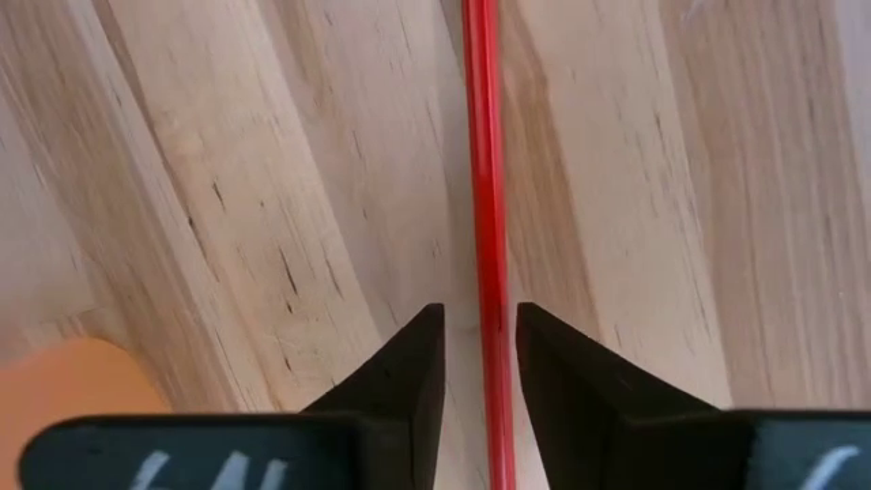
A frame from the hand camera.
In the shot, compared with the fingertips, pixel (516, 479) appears lower.
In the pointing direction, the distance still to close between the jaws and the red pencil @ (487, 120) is 1 centimeter.
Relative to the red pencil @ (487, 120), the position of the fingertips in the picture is lower.
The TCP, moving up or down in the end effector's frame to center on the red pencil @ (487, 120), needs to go 1.8 inches up.
